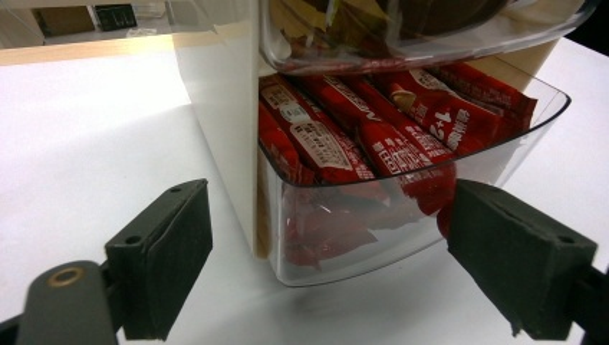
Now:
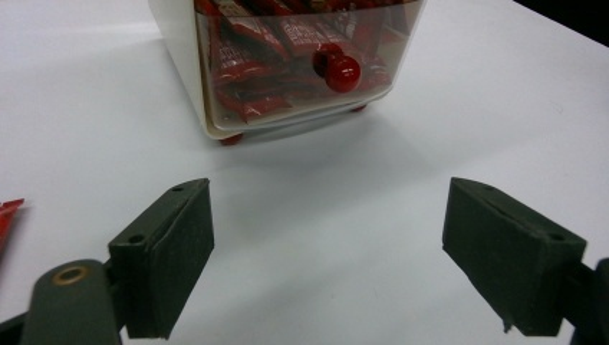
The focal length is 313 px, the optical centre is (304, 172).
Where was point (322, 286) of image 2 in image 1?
out of view
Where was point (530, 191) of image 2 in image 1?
out of view
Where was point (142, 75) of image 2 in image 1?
[170, 155]
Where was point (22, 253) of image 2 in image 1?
out of view
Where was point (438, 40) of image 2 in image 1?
hidden
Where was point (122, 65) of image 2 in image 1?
[147, 142]
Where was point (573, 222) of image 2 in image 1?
out of view
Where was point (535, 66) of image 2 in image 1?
out of view
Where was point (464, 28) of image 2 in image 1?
hidden
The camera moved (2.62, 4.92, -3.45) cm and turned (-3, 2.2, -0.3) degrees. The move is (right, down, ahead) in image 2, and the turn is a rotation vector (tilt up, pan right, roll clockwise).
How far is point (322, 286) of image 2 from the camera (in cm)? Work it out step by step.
Match in image 1: out of view, so can't triangulate
Depth ≈ 13.7 cm
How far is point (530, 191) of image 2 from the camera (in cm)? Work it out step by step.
Match in image 1: out of view, so can't triangulate
Depth ≈ 19.2 cm
